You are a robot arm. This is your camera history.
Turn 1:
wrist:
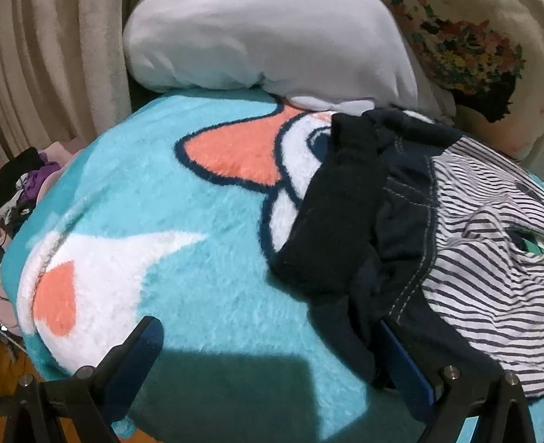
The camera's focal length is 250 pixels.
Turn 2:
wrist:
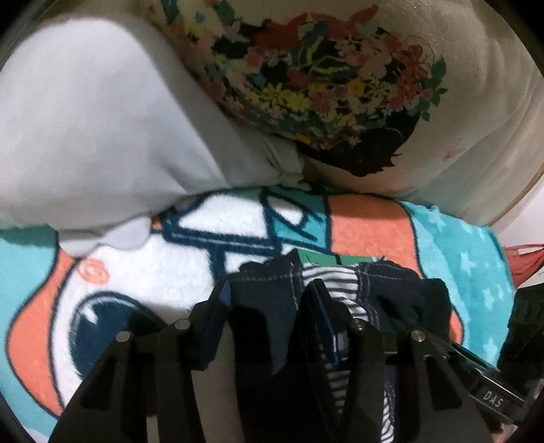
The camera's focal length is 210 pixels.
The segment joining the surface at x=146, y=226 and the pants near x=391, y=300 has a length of 18.8 centimeters.
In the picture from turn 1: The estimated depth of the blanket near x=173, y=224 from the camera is 14.4 centimeters.
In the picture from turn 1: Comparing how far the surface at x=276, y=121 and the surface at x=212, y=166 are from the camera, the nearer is the surface at x=212, y=166.
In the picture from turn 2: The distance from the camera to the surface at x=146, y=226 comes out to 15.1 centimeters.
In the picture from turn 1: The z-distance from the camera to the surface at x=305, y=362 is 9.8 centimeters.
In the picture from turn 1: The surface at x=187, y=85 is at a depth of 28.1 centimeters.
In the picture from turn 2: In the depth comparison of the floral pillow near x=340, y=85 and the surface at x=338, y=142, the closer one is the floral pillow near x=340, y=85.
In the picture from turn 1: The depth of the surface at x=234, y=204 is 15.4 centimeters.
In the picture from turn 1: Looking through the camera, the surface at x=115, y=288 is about 11.5 centimeters away.
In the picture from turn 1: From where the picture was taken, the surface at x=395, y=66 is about 22.7 centimeters away.
